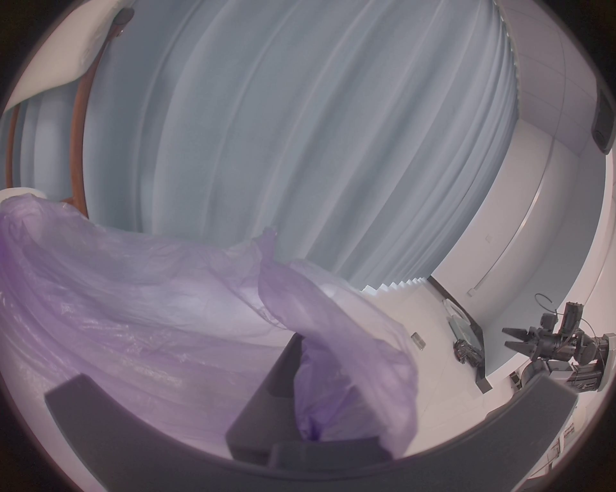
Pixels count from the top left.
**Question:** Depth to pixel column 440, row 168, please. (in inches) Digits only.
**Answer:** 23.6

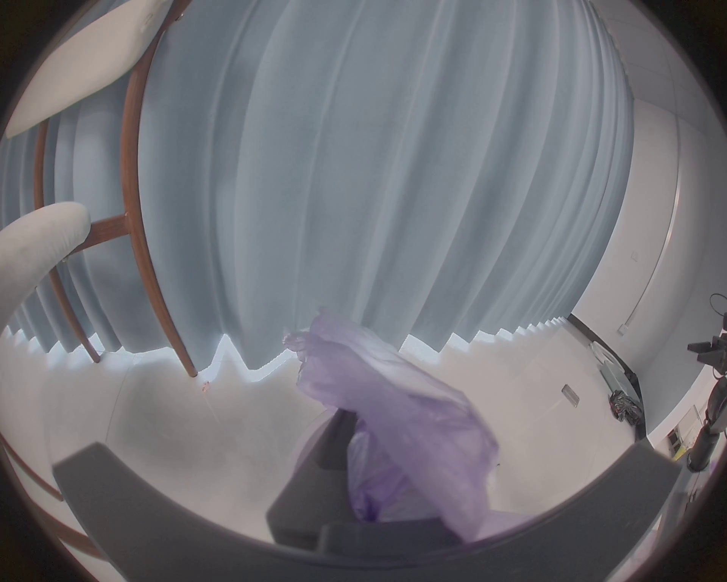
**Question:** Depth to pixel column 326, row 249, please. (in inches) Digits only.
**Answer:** 14.5

